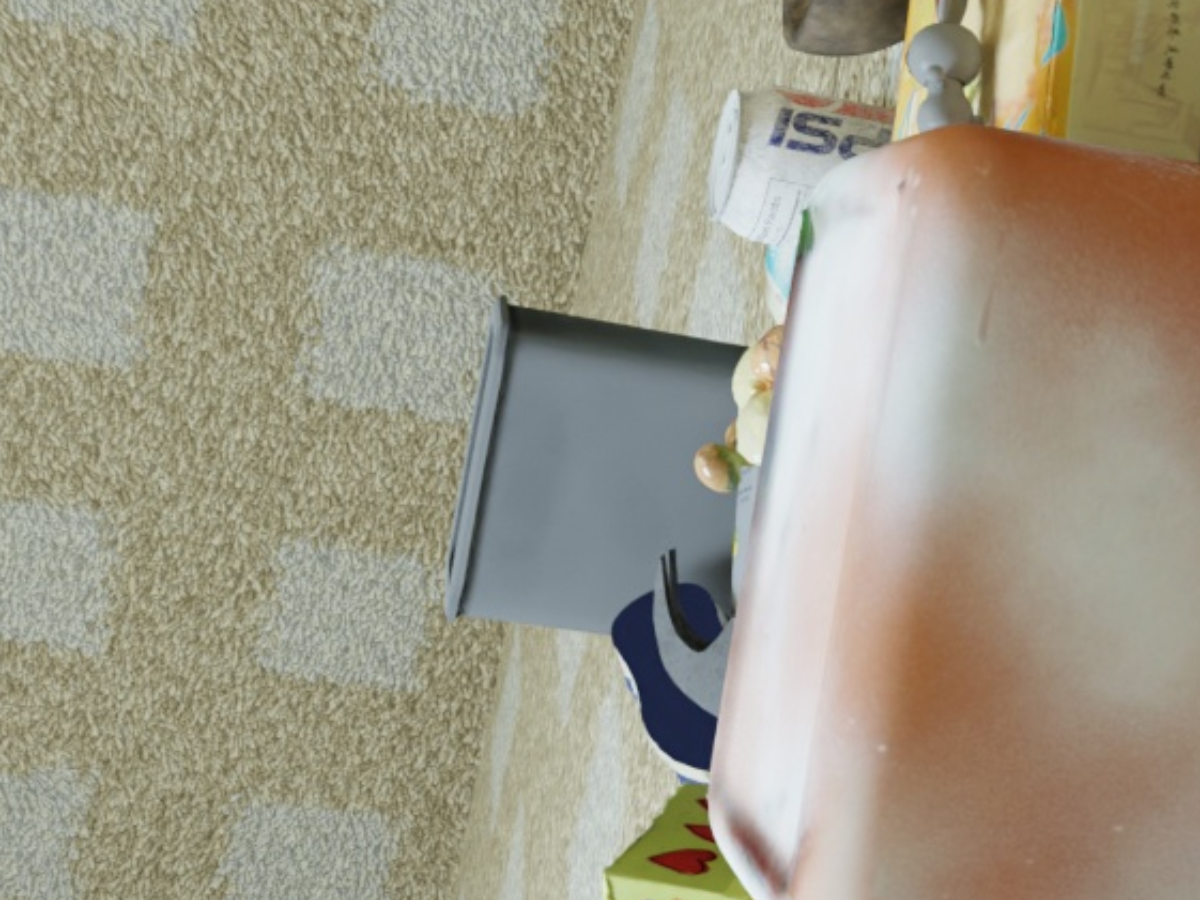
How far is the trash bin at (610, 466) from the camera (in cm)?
122.2
